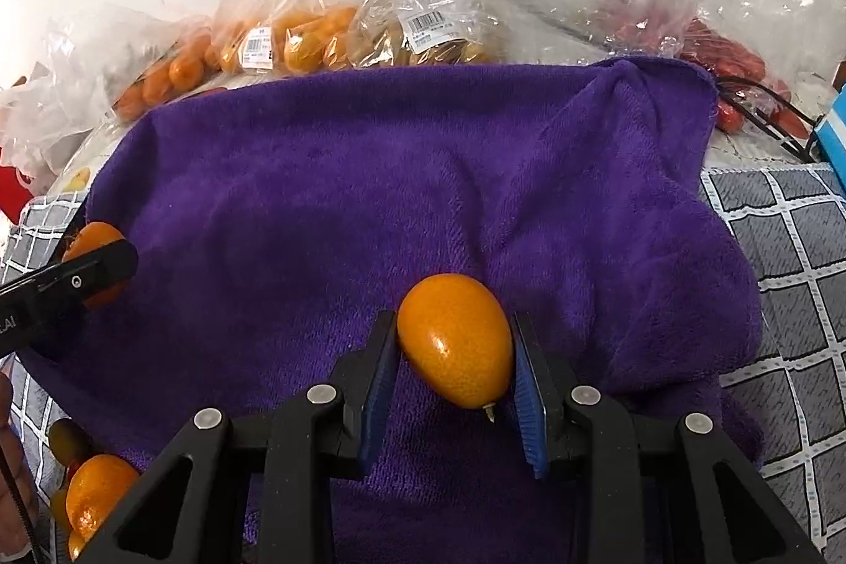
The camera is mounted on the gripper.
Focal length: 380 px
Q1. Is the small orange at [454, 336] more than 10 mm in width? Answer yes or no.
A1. Yes.

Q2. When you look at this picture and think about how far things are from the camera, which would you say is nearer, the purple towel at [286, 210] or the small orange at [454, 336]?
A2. The small orange.

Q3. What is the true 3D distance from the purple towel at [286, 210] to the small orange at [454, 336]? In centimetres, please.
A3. 12 cm.

